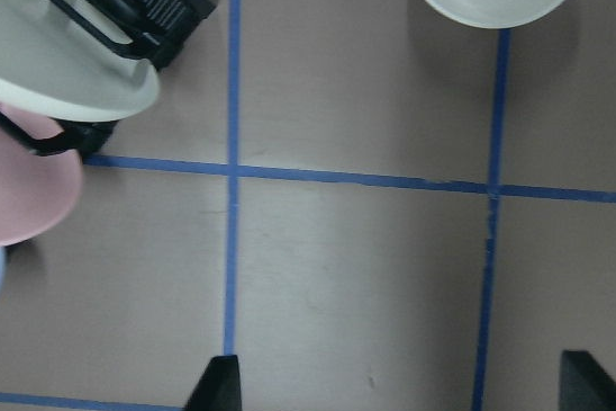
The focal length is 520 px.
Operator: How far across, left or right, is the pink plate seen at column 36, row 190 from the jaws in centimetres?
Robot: 27.1 centimetres left
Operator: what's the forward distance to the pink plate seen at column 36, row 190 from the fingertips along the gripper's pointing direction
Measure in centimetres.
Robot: 25.9 centimetres
